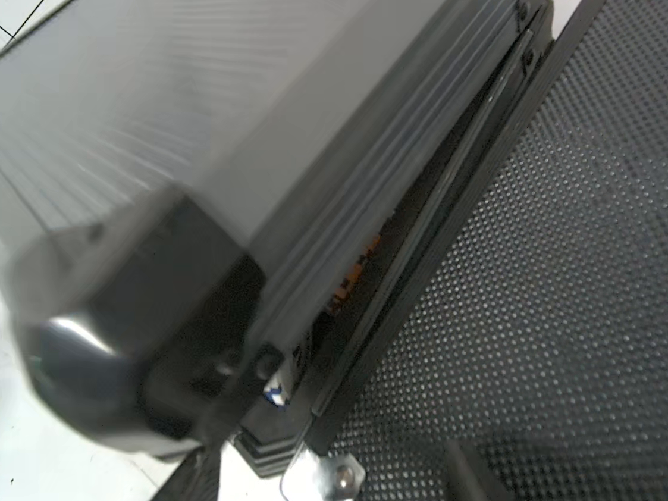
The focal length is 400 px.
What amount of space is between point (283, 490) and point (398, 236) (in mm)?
80

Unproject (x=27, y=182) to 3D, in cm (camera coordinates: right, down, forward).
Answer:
(-8.1, -1.7, 10.5)

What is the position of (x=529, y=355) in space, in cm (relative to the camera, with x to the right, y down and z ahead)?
(5.2, 2.6, 10.8)

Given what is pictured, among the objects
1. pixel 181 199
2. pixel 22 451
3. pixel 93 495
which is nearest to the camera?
pixel 181 199

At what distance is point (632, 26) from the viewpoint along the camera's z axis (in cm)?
13.3

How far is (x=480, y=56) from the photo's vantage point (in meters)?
0.118

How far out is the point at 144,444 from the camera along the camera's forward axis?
0.075 metres

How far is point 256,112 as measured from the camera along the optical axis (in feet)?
0.286

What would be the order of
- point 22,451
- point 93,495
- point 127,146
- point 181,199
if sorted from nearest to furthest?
point 181,199, point 127,146, point 93,495, point 22,451

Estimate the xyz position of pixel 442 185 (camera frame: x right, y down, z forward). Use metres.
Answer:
(0.036, -0.020, 0.131)

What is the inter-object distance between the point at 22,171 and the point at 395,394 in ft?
0.402

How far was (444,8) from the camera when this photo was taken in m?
0.101

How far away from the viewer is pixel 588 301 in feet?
0.349

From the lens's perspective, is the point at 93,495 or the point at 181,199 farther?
the point at 93,495

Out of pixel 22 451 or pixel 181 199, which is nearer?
pixel 181 199

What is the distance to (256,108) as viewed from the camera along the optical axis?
0.290 feet

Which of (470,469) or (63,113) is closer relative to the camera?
(470,469)

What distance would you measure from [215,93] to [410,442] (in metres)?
0.101

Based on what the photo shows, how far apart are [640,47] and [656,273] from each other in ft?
0.242

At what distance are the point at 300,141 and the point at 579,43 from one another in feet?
0.388

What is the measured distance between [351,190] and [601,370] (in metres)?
0.074

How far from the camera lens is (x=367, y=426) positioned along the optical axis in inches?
4.70

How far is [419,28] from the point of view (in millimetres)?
97
